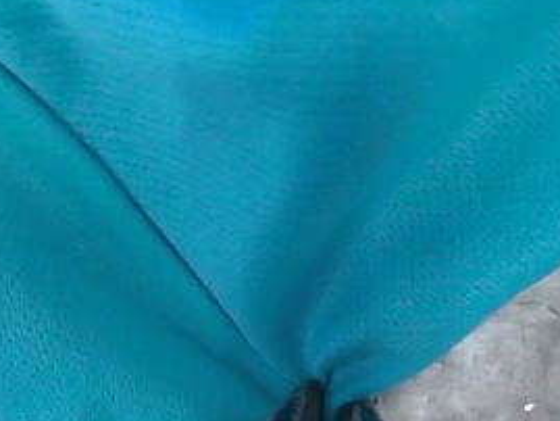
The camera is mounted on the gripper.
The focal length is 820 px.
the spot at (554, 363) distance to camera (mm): 149
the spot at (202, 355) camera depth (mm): 149
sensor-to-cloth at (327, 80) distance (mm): 133
